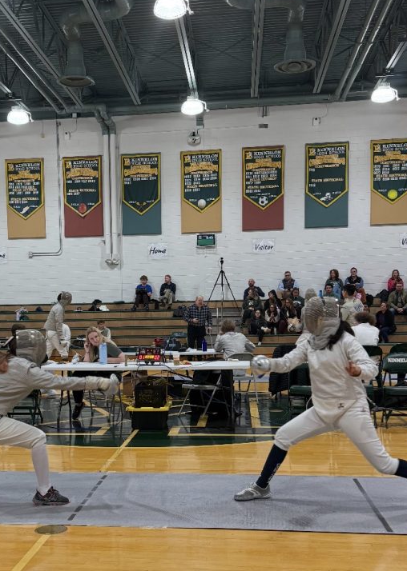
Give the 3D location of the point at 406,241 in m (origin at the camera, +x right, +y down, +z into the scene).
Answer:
(5.63, -1.18, 16.40)

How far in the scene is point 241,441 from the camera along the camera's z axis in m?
6.82

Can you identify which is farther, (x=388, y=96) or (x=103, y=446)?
(x=388, y=96)

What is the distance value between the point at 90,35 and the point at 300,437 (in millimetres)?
12151

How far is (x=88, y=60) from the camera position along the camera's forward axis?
49.4ft

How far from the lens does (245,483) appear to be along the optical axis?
5.06 metres

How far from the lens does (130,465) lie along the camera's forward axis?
5747 millimetres

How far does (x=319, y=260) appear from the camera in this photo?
16.6m

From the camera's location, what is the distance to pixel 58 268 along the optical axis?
1722 cm

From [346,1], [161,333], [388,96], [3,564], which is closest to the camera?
[3,564]

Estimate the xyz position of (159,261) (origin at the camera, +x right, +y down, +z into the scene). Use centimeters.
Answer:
(-130, -67, 1710)

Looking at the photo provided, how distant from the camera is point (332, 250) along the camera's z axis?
16.6m

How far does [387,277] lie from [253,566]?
14.0m

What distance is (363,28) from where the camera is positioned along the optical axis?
1200cm

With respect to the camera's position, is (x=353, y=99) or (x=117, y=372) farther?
(x=353, y=99)

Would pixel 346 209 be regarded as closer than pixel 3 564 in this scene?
No

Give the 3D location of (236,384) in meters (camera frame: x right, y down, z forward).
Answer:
(0.67, 2.03, 11.68)

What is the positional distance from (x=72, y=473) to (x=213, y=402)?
297 cm

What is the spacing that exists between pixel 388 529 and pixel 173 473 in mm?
2119

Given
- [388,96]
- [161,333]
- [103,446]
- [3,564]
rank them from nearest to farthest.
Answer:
1. [3,564]
2. [103,446]
3. [388,96]
4. [161,333]

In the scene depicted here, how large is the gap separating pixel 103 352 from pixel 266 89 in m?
11.9

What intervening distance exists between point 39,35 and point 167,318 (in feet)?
24.5

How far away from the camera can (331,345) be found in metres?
4.41
